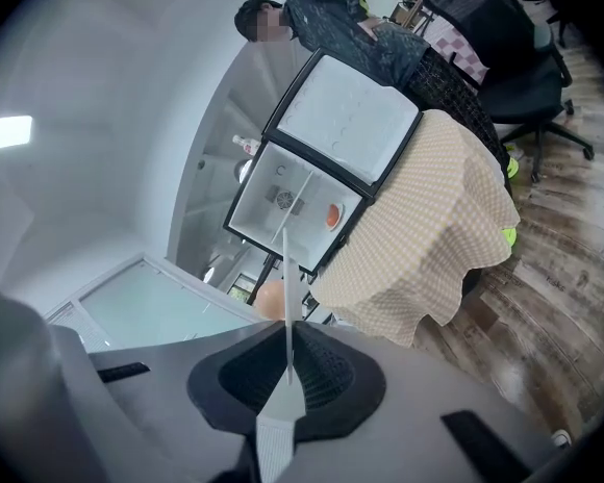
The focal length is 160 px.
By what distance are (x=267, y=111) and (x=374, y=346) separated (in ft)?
17.608

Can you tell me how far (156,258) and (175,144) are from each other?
4.330 feet

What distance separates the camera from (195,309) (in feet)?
4.303

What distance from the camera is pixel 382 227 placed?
1.525ft

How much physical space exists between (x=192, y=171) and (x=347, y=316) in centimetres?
184.4

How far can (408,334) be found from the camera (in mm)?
437

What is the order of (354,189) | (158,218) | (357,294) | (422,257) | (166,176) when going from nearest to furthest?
(422,257)
(357,294)
(354,189)
(166,176)
(158,218)

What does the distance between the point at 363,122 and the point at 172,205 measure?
6.002 ft

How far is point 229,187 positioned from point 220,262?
221.5 cm

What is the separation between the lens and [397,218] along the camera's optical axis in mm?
418

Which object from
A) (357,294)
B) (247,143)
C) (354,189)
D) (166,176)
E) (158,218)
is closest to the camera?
(357,294)

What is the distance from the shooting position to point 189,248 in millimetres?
3461

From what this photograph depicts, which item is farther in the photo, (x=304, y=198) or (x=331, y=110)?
(x=304, y=198)

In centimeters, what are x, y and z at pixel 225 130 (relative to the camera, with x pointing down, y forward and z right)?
(-266.9, 306.5, -177.7)

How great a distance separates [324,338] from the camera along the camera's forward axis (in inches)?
3.16

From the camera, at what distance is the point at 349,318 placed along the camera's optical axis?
512 mm

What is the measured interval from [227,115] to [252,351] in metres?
4.343

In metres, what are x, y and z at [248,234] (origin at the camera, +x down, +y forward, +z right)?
(-0.030, 0.644, -0.228)

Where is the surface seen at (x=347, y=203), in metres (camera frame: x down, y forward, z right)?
(-0.167, 0.672, 0.199)

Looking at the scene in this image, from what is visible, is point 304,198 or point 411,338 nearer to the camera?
point 411,338

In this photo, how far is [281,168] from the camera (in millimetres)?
741

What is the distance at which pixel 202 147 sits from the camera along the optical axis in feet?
4.237

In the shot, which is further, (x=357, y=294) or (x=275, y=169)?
(x=275, y=169)
